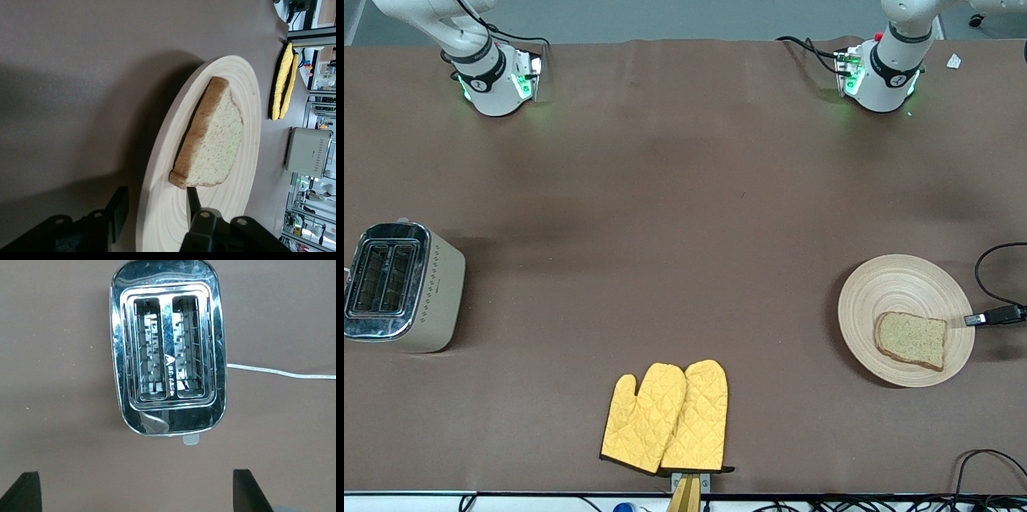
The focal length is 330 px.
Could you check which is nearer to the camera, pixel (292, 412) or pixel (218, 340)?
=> Pixel (218, 340).
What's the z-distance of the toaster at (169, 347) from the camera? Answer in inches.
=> 17.3 in.
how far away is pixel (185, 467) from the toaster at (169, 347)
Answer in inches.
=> 11.8 in.
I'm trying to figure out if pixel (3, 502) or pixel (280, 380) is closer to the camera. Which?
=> Pixel (3, 502).
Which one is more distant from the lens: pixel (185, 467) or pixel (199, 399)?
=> Pixel (185, 467).
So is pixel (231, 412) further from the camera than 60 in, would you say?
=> No.
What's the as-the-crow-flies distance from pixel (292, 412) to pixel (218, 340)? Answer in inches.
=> 11.2 in.
